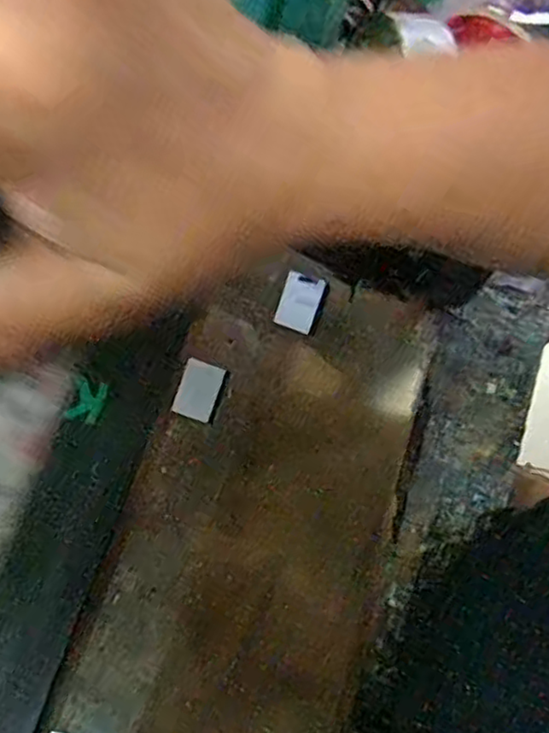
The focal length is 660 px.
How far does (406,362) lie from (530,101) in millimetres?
249

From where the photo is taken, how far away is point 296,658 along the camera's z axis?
0.424 m

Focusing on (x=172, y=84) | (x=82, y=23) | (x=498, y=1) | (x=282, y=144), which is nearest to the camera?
(x=82, y=23)

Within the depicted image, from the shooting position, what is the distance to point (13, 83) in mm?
131

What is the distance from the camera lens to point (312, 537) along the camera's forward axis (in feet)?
1.492

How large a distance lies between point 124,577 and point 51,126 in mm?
348

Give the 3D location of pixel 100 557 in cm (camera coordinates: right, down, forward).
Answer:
(-11.6, 12.7, 42.4)

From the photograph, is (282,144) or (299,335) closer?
(282,144)

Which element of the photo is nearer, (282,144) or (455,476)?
(282,144)

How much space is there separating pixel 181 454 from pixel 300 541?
0.103m

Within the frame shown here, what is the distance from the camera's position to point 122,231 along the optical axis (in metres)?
0.157

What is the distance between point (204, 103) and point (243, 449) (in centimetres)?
32.0

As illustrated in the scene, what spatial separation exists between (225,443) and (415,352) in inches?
6.11

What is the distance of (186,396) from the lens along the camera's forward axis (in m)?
0.457

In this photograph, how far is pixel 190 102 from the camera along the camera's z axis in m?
0.164

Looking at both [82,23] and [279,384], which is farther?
[279,384]

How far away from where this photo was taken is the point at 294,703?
413 millimetres

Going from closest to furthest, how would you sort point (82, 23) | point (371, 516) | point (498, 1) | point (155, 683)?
point (82, 23)
point (155, 683)
point (371, 516)
point (498, 1)

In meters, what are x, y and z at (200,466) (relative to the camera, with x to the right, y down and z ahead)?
(-0.052, 0.070, 0.457)

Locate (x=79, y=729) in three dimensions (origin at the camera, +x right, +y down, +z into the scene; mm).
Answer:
(-121, 225, 381)

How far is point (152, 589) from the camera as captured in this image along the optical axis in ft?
1.403

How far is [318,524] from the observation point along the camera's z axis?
1.501 ft

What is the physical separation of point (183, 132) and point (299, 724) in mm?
380
